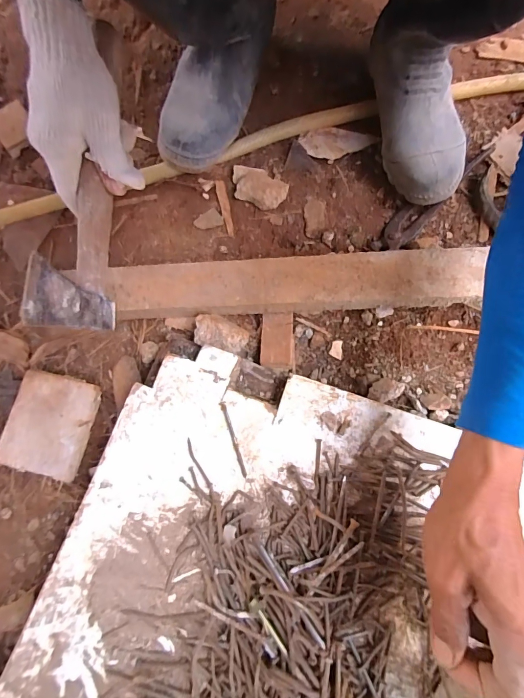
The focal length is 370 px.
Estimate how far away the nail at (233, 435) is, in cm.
35.9
